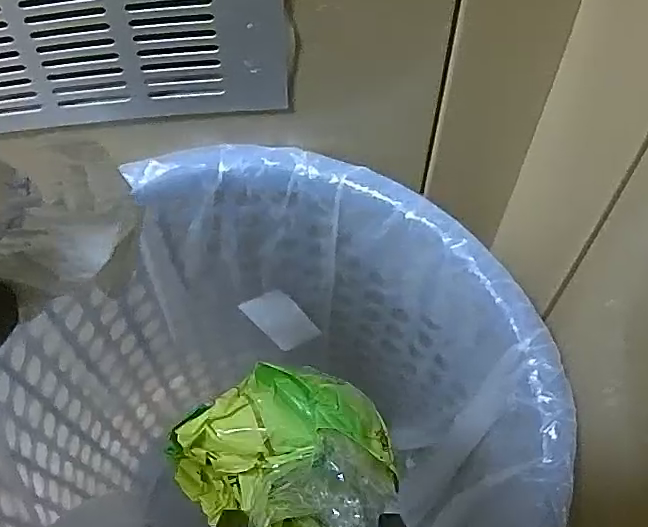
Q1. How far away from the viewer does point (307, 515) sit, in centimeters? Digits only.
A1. 13.9

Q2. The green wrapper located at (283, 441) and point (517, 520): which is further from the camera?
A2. point (517, 520)

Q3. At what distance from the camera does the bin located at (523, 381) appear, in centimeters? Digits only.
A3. 27.0

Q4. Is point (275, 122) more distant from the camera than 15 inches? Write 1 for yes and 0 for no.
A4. 0

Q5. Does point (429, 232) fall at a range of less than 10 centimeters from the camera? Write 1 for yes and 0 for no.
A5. 0

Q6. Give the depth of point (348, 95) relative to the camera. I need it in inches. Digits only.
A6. 11.5

